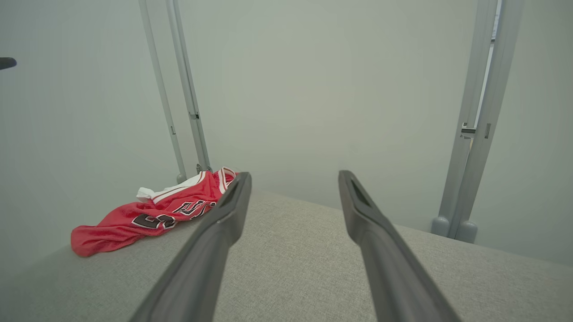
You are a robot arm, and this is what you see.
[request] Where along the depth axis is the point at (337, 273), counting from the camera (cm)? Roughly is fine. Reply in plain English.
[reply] The distance from the camera to the point at (337, 273) is 29 centimetres.
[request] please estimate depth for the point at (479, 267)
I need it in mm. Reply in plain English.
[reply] Looking through the camera, the point at (479, 267) is about 288 millimetres away.
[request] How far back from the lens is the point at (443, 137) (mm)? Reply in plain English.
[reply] Measured from the camera, the point at (443, 137) is 537 millimetres away.
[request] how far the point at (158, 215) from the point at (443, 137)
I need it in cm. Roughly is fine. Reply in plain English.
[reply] A straight line from the point at (158, 215) to the point at (443, 137) would be 65 centimetres long.
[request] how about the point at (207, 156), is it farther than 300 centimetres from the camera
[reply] no
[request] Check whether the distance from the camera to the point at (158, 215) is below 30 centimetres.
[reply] no
